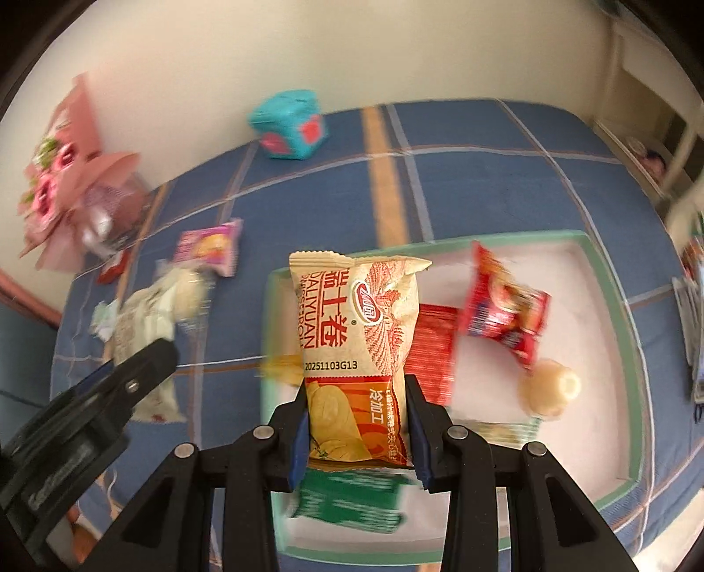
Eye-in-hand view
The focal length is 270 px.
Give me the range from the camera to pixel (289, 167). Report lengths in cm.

32.2

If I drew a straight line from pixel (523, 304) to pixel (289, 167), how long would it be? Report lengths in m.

0.324

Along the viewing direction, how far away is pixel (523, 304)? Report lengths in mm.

149

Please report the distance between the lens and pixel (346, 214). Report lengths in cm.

26.6

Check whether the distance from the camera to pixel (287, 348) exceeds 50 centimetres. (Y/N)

N

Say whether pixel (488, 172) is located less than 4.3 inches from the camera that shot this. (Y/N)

N

